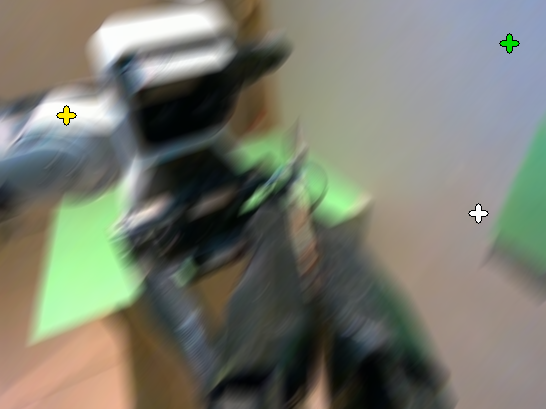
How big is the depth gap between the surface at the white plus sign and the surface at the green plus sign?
3.9 inches.
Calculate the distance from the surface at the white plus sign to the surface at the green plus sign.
7.9 inches.
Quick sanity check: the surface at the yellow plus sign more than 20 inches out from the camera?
No.
